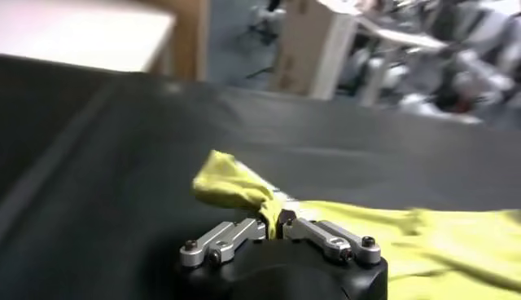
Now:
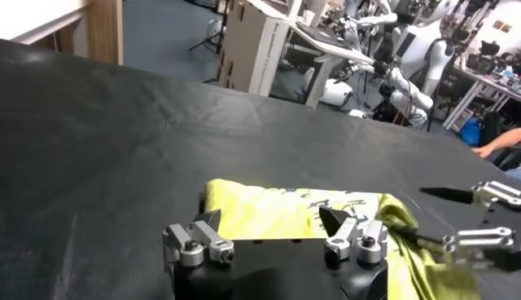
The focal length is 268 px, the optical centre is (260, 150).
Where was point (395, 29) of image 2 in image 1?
[463, 4]
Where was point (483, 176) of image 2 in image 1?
out of view
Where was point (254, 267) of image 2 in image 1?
on the gripper
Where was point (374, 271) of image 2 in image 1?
on the gripper
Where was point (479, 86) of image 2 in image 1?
out of view
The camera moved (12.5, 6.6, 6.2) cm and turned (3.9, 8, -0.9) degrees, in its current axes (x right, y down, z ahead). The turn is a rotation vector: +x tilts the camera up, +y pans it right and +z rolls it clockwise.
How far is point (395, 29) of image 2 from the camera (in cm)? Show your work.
Match in image 1: (463, 4)
Lens distortion: small
Without the rotation = (463, 4) rotated by (-3.9, -8, 0.9) degrees = (406, 41)
Parallax in y = 41 - 29 = 12 px
Pixels from centre = 41 - 150 = -109 px
Depth = (focal length * move down - pixels from centre * move ahead) / parallax = (268 * 6.6 - (-109) * 6.2) / 12 = (1768.8 - (-675.8)) / 12 = 2444.6 / 12 = 203.7 cm
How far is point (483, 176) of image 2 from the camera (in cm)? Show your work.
Match in image 1: out of view, so can't triangulate
Estimated depth ≈ 63.5 cm
